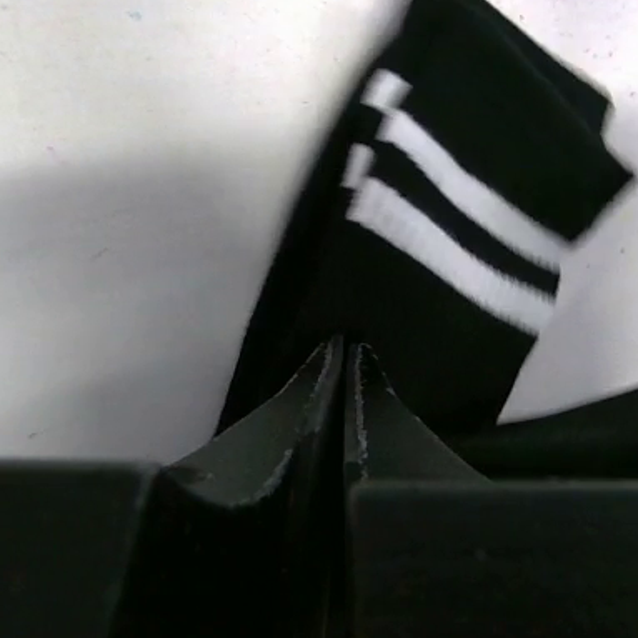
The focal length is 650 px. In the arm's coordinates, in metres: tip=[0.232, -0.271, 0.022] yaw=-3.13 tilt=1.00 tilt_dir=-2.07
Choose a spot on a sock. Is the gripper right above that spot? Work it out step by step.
Sock: at (463, 167)
Where the gripper would land: (315, 349)
Gap right in the image ~ 0.043 m
Gap up in the image ~ 0.047 m
Image right, in the arm's axes = (cos(yaw), sin(yaw)) = (cos(-3.13), sin(-3.13)) = (-1.000, -0.012)
Image up, in the arm's axes = (-sin(yaw), cos(yaw)) = (0.012, -1.000)
Move = gap right * image right + gap up * image up = 0.043 * (-1.000, -0.012) + 0.047 * (0.012, -1.000) = (-0.042, -0.048) m
Goal = tip + move = (0.232, -0.271) + (-0.042, -0.048) = (0.190, -0.319) m
Distance to move = sqrt((-0.042)**2 + (-0.048)**2) = 0.064 m
Lined up (within 0.02 m)? 0.064 >= 0.02, so no
